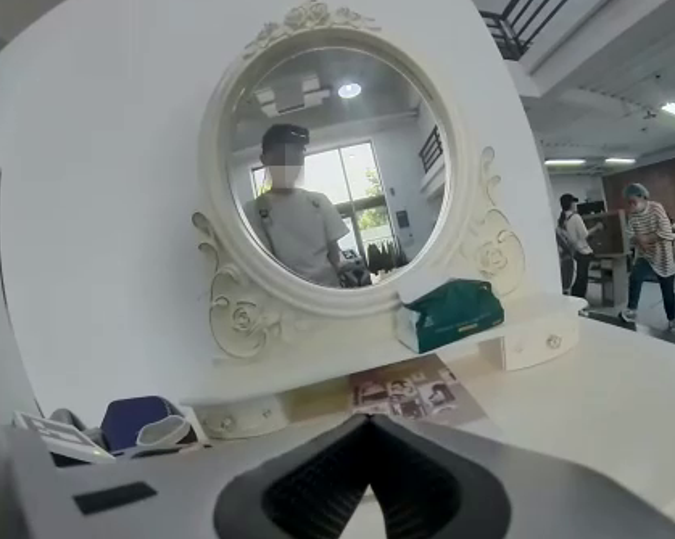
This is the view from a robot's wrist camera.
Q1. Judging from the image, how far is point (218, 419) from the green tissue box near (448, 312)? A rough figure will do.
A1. 405 mm.

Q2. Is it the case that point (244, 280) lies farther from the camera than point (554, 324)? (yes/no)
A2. Yes.

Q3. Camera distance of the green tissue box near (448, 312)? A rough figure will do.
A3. 308 mm.

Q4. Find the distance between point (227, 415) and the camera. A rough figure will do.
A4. 347 mm.

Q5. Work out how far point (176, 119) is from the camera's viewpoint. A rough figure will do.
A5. 464 mm.

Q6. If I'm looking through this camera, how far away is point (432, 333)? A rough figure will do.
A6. 302 mm.

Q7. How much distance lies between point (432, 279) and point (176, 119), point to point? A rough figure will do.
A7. 627 mm.

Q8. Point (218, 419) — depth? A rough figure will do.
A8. 351 mm.

